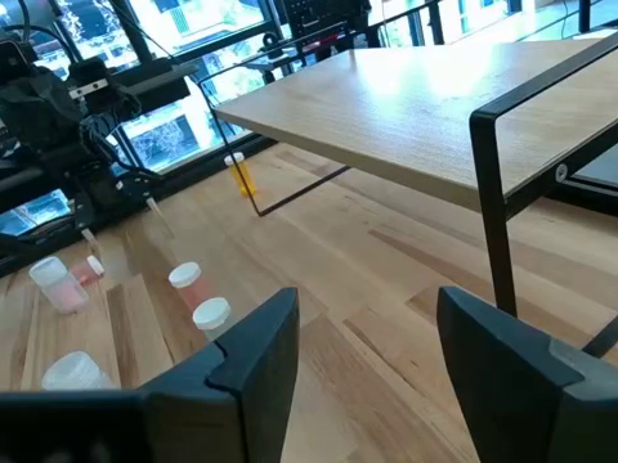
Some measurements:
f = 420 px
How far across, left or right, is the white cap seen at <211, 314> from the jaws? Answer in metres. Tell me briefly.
0.098 meters left or so.
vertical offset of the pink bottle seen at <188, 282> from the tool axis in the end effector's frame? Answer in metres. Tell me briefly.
Go 0.105 meters down.
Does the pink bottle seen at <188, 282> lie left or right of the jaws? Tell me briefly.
Hmm, left.
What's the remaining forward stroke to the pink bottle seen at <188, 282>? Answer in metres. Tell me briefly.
I'd say 0.215 meters.
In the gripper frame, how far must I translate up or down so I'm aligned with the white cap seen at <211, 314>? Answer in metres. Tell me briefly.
It's 0.101 meters down.
